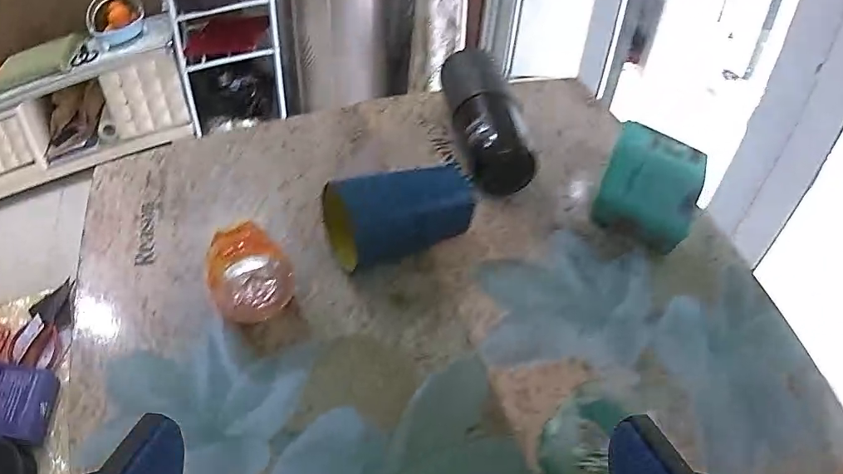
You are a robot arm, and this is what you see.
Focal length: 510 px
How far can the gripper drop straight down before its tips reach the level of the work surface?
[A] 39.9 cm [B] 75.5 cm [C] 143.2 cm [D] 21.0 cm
D
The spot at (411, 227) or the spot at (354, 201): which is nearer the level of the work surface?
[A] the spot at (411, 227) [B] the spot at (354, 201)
A
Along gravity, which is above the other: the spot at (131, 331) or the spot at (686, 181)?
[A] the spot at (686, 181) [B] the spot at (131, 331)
A
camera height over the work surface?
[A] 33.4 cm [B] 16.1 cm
A
